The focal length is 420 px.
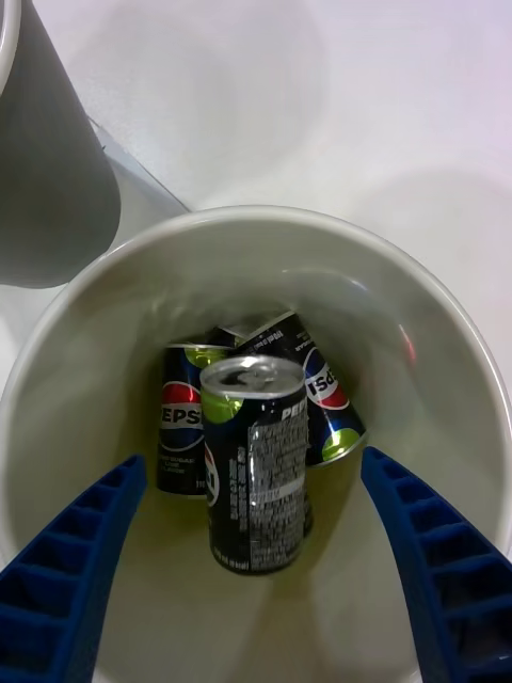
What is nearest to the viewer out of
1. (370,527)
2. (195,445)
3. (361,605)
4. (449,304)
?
(449,304)

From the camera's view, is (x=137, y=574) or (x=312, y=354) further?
(x=312, y=354)

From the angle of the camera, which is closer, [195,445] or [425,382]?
[425,382]

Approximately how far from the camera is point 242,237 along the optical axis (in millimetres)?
184

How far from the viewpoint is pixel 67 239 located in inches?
12.36

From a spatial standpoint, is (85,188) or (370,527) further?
(85,188)

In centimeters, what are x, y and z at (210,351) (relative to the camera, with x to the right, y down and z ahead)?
(-2.8, 0.5, 28.8)

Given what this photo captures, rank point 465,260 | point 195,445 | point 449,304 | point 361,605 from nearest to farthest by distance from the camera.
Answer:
point 449,304
point 361,605
point 195,445
point 465,260

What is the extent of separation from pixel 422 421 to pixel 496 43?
0.408 metres

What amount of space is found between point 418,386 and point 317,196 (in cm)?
23.9

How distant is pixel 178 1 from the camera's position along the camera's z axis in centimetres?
40.7

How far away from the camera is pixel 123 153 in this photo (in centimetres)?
40.0

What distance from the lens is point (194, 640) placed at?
20.4 centimetres

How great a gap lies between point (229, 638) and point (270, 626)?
0.022 metres

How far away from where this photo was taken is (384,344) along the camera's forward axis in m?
0.239

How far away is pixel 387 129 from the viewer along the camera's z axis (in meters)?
0.402

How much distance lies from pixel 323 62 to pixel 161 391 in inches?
13.99

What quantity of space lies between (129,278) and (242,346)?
12.1 centimetres

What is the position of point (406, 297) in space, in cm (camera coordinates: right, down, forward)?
(6.8, -2.1, 18.3)

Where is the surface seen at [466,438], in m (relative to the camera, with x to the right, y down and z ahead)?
(0.099, 0.043, 0.192)

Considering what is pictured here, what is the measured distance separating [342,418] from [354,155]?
261 mm

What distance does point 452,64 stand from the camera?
405mm

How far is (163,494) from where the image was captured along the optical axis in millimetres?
285
